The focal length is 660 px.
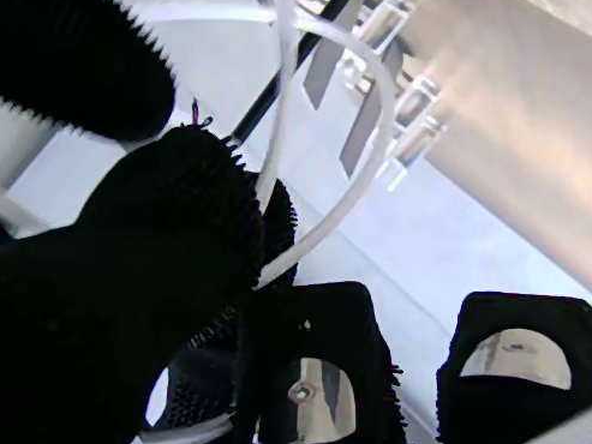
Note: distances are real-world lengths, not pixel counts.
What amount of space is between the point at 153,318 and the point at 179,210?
17 mm

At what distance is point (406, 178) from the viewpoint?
1.671 ft

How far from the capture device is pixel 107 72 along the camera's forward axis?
3.62 inches

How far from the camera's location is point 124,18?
0.095 metres

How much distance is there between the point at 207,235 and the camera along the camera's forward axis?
8.3 cm

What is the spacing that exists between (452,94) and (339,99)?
0.332 feet

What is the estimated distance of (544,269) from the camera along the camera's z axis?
442 millimetres

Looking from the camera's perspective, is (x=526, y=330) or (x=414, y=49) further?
(x=414, y=49)

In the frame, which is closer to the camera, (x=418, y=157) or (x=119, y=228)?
(x=119, y=228)

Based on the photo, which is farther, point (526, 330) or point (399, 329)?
point (399, 329)

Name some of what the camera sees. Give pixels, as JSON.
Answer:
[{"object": "cable", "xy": [288, 72]}]

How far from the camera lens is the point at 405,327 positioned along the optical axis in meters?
0.480

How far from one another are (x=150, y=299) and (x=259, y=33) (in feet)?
1.984

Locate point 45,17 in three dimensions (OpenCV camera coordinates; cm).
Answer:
(-3.1, -2.5, 8.8)

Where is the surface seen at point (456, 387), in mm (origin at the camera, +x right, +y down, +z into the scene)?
(22, 22, 86)

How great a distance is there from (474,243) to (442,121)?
0.101 m

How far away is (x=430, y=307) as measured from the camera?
1.560 feet

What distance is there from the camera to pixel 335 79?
574 mm
